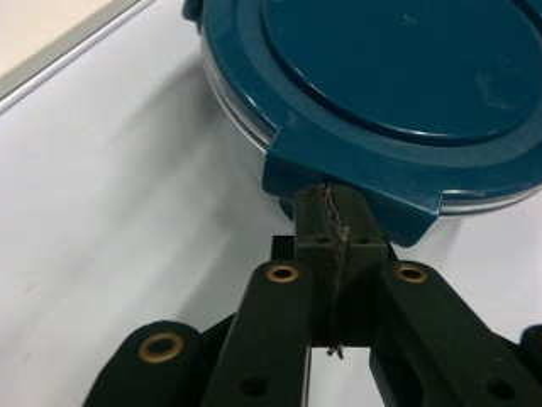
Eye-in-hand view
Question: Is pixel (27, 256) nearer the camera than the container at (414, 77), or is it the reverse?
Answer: The container at (414, 77) is the nearer one.

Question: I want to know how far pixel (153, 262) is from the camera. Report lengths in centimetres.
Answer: About 15.3 cm.

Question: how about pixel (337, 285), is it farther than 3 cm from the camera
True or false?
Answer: true

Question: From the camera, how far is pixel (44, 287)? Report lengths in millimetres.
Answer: It's roughly 146 mm from the lens.

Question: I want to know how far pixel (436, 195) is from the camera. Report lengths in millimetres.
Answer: Roughly 89 mm from the viewpoint.

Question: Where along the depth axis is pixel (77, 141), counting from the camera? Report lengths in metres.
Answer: 0.177 m.

